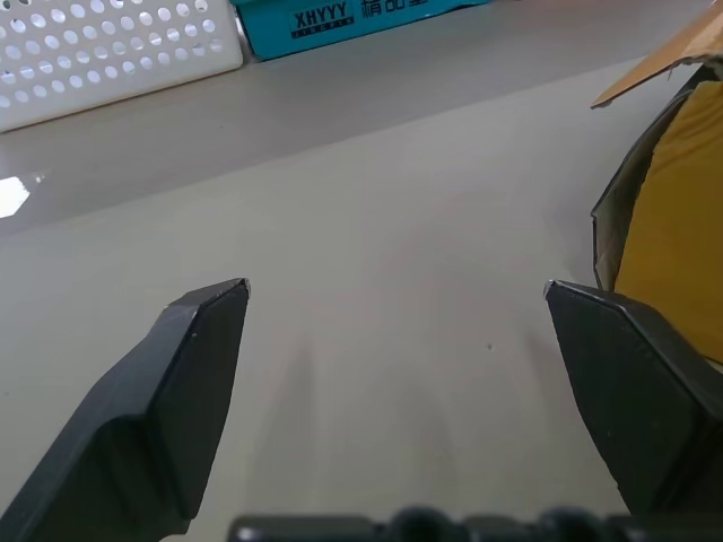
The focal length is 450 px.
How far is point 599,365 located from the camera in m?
0.08

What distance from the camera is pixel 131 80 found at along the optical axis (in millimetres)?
312

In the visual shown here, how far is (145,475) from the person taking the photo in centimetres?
6.3

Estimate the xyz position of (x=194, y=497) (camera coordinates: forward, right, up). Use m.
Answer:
(0.070, -0.026, -0.036)

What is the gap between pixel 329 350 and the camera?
12.7 centimetres

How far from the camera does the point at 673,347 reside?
0.07 m

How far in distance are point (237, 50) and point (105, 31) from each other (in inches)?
3.33

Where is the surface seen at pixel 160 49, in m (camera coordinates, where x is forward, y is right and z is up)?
(0.305, -0.137, 0.155)

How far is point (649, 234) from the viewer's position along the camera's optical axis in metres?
0.11

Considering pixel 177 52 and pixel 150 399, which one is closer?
pixel 150 399

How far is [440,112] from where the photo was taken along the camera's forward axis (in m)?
0.21

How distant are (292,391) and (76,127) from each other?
279 millimetres

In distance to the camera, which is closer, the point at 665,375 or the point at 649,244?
the point at 665,375

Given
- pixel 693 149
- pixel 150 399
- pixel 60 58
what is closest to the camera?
pixel 150 399

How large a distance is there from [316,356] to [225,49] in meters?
0.27

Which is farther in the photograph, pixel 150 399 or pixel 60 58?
pixel 60 58

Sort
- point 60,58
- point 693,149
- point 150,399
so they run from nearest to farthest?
point 150,399 < point 693,149 < point 60,58

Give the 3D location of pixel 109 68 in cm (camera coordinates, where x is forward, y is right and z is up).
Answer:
(30.5, -17.3, 14.1)

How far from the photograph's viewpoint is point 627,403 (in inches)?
2.84

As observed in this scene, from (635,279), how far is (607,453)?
0.181 feet

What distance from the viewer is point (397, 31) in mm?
318

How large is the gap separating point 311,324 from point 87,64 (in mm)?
286
